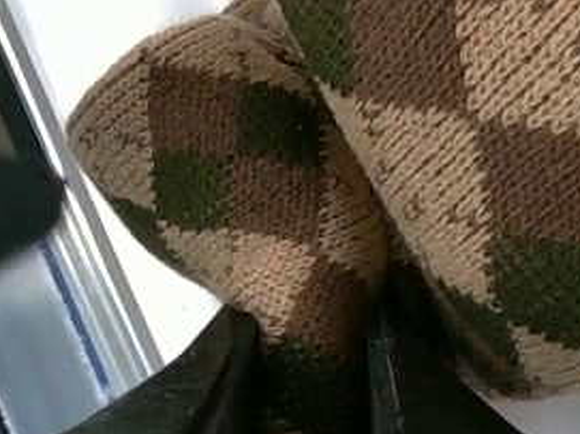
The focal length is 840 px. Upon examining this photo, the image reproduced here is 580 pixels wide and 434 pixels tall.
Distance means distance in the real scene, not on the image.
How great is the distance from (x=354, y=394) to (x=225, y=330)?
2.0cm

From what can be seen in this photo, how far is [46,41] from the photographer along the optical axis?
10.99 inches

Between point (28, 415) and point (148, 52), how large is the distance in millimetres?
543

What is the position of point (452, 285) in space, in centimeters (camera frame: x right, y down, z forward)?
(2.1, 0.9, 10.7)

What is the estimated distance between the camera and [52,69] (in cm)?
28.6

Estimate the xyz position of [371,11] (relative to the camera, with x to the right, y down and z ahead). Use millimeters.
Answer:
(9, -23, 92)

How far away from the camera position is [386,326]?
117mm

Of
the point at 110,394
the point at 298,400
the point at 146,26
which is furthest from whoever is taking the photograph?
the point at 110,394

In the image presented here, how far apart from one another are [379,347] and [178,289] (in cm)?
15.8

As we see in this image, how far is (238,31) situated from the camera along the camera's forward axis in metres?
0.12

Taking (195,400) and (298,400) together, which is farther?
(298,400)

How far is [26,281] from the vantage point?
44.6cm

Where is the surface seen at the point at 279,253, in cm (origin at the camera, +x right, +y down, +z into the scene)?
(-0.1, 0.5, 12.1)

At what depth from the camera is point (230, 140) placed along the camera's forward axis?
12.2 cm

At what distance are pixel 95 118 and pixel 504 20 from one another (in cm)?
7.1

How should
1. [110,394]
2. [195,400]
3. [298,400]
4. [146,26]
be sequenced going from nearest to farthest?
[195,400], [298,400], [146,26], [110,394]

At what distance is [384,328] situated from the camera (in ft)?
0.38

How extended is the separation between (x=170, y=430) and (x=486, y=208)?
0.04m

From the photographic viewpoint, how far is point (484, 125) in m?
0.09

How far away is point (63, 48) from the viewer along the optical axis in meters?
0.27

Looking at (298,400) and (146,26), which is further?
(146,26)

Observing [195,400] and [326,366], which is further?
[326,366]

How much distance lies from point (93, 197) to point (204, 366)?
21.0 centimetres
